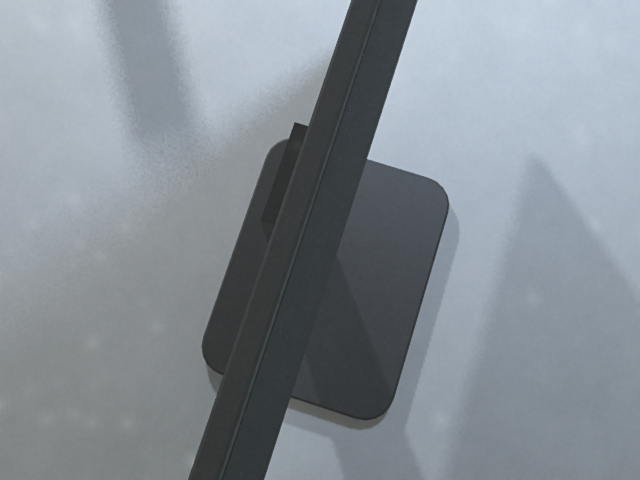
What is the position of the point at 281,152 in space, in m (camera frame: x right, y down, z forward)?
(-0.035, -0.078, 0.658)

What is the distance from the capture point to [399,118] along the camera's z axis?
0.675 m

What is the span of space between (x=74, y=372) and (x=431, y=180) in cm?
35.2

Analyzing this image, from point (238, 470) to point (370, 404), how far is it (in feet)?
1.216

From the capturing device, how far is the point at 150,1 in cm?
69.9

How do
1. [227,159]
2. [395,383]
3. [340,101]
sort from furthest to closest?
[227,159] → [395,383] → [340,101]

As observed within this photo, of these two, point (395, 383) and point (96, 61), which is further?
point (96, 61)

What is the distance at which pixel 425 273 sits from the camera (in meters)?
0.636

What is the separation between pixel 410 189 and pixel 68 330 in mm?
323

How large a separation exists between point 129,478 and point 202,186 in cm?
25.7

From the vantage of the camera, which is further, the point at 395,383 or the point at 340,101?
the point at 395,383

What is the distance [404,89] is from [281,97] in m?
0.114

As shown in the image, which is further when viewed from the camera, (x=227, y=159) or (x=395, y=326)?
(x=227, y=159)

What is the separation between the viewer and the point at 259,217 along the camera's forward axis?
2.118 ft

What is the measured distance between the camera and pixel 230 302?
63.0 cm

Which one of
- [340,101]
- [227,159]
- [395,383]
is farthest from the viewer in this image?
[227,159]

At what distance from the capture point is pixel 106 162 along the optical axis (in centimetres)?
66.6

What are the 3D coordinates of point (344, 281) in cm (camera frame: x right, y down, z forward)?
(2.1, 3.6, 63.4)

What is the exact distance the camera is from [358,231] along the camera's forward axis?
2.110 feet

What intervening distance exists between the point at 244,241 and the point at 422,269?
0.157 meters

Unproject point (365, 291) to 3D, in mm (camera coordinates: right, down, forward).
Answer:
(39, 44, 632)

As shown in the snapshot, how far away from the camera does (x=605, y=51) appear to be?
0.689m

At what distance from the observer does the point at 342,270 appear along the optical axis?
636mm
